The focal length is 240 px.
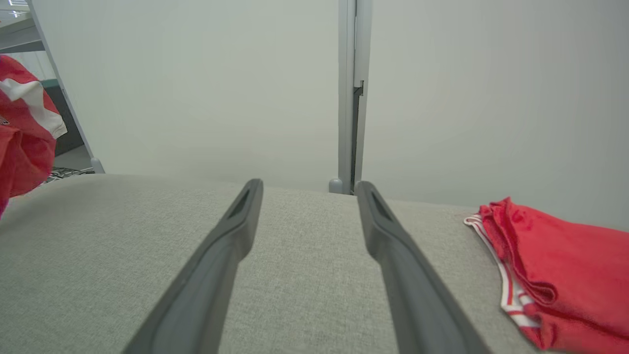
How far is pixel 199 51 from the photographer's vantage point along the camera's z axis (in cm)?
61.1

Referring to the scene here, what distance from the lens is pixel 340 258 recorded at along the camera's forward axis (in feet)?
0.804

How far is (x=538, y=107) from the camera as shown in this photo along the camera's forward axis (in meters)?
0.465

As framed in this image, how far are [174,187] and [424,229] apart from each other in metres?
0.410

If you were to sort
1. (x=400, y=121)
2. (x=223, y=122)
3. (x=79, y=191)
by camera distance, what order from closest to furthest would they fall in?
(x=79, y=191), (x=400, y=121), (x=223, y=122)

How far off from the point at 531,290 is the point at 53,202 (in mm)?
648

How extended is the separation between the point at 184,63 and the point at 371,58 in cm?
49.0

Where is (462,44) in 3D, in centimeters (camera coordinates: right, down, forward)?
(29.4, -25.4, 45.6)

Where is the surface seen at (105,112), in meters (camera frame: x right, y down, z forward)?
(-0.703, -0.211, 0.796)

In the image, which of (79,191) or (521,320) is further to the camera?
(79,191)

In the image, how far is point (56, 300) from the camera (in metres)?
0.210

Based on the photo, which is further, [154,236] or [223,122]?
[223,122]

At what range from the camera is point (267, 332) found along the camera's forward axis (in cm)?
18.1

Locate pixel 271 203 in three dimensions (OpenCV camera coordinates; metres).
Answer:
(-0.060, 0.043, 0.356)

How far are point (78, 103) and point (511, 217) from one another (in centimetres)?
122.0

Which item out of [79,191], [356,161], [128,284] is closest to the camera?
[128,284]

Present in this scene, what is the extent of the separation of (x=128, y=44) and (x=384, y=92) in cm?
71.2

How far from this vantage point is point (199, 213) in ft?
1.093

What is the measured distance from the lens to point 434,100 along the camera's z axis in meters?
0.515

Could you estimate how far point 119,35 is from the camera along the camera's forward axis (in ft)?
2.138

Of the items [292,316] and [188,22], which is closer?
[292,316]

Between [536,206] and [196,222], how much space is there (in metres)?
0.727

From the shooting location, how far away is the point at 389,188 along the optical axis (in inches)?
25.17
